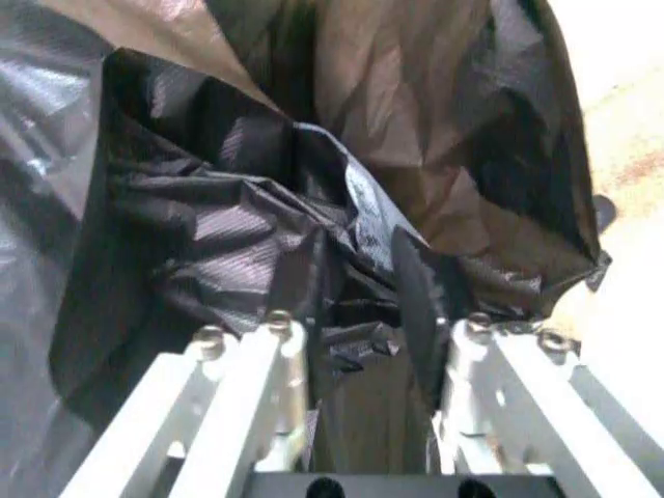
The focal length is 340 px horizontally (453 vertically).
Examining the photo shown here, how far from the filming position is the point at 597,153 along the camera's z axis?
23.25 inches

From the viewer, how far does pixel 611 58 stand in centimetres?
58.7

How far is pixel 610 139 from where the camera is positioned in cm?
58.4

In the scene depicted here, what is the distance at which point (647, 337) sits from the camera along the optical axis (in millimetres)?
411

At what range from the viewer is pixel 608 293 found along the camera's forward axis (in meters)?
0.47

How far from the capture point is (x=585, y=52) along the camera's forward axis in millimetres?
589

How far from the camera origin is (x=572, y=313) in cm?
47.7

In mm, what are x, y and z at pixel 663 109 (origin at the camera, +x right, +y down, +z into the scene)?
(543, -172, 543)

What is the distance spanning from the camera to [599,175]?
567 millimetres

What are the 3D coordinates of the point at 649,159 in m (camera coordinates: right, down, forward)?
(0.501, -0.107, 0.521)

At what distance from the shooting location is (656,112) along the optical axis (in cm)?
54.9
